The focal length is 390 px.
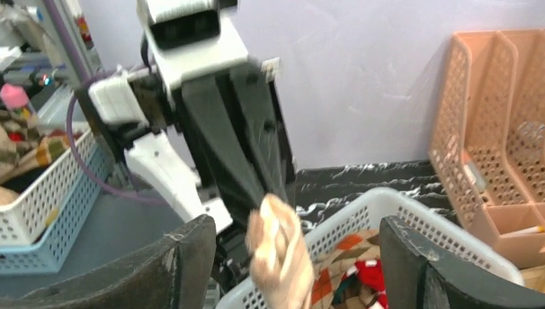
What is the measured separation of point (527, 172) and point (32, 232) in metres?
0.900

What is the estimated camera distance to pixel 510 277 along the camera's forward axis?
1.553 ft

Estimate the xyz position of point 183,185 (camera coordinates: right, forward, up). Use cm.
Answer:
(-12.5, 57.5, -4.4)

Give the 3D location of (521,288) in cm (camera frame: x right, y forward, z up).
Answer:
(4.8, 6.9, -2.6)

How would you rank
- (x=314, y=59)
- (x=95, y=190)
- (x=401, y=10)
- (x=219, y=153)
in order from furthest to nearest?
(x=95, y=190), (x=314, y=59), (x=401, y=10), (x=219, y=153)

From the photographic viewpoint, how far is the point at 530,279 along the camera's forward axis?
530 millimetres

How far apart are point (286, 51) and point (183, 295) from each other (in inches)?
25.59

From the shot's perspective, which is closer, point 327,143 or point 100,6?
point 100,6

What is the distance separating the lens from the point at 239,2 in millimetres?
666

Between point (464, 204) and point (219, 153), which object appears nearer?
point (219, 153)

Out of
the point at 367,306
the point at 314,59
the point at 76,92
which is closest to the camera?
the point at 367,306

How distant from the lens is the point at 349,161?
84.9 centimetres

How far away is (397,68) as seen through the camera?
0.732 meters

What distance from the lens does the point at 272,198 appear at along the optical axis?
0.238 meters

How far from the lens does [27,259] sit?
26.22 inches

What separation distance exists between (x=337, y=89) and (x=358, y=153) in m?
0.164

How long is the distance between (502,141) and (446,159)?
110 millimetres

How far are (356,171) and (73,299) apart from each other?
2.566 ft

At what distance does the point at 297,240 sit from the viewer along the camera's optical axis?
21.1cm

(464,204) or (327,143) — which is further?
(327,143)

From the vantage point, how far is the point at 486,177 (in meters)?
0.742

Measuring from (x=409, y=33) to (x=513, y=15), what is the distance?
18.8cm

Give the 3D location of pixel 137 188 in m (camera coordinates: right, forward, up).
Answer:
(-0.277, 0.837, -0.072)
